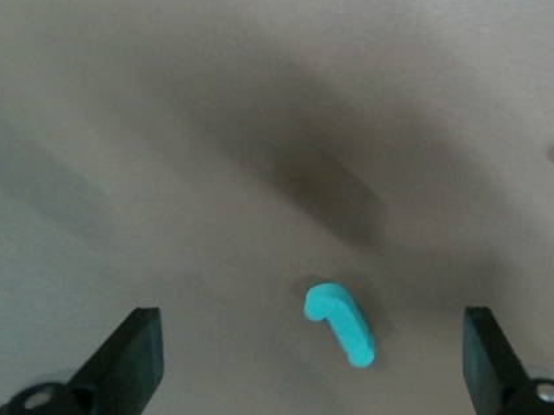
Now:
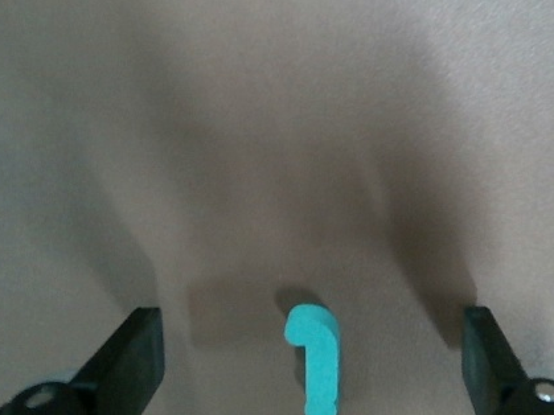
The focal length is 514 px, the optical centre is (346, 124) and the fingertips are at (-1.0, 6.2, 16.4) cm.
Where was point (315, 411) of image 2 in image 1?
[356, 357]
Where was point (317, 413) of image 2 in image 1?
[359, 358]
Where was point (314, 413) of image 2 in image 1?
[355, 358]
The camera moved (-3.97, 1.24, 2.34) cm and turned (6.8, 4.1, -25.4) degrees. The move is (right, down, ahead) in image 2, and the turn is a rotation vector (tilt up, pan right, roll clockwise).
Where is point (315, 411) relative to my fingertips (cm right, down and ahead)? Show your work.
Match in image 1: (356, 357)
Lens distortion: small
Without the rotation = (356, 357) rotated by (-6.8, -4.1, 25.4) degrees = (198, 407)
Shift in x = 198 - 315 = -117 px
Pixels from centre = 198 - 346 = -148 px
Depth = (focal length × move right - pixels from centre × move ahead) / shift = (514 × (-3.97) - (-148) × 2.34) / (-117) = (-2040.58 - (-346.32)) / (-117) = -1694.26 / (-117) = 14.5 cm
Right of the camera = (x - centre x) × depth / focal length = (315 - 346) × 14.5 / 514 = -0.9 cm
Down from the camera = (y - centre y) × depth / focal length = (411 - 124) × 14.5 / 514 = 8.1 cm
From the fingertips = (right, down, depth) - fingertips = (-0.9, 8.1, 14.5) - (-1.0, 6.2, 16.4) = (0.1, 1.9, -1.9) cm
If I closed now, would that point be between the fingertips? maybe
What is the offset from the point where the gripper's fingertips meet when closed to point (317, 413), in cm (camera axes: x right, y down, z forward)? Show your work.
Match in image 1: (359, 358)
Lens distortion: small
Without the rotation = (359, 358) rotated by (-6.8, -4.1, 25.4) degrees = (200, 410)
Shift in x = 200 - 317 = -117 px
Pixels from centre = 200 - 346 = -146 px
Depth = (focal length × move right - pixels from centre × move ahead) / shift = (514 × (-3.97) - (-146) × 2.34) / (-117) = (-2040.58 - (-341.64)) / (-117) = -1698.94 / (-117) = 14.5 cm
Right of the camera = (x - centre x) × depth / focal length = (317 - 346) × 14.5 / 514 = -0.8 cm
Down from the camera = (y - centre y) × depth / focal length = (413 - 124) × 14.5 / 514 = 8.2 cm
From the fingertips = (right, down, depth) - fingertips = (-0.8, 8.2, 14.5) - (-1.0, 6.2, 16.4) = (0.2, 2.0, -1.9) cm
If I closed now, would that point be between the fingertips? no
